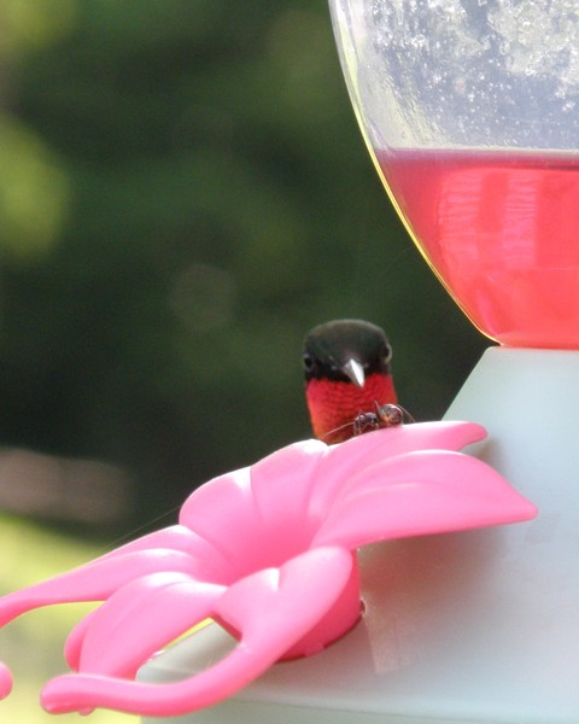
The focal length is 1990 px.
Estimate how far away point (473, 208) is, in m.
0.157
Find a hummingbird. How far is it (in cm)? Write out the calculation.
Location: (348, 379)
Opposite edges: (346, 320), (350, 436)
Size in the image = √((350 − 346)² + (436 − 320)²) = 116 px
True size ≈ 1.5 cm
Depth = focal length × true size ÷ size in the image = 1990 × 1.5 ÷ 116 = 25.7 cm
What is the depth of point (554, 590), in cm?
14.3
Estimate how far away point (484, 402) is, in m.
0.154
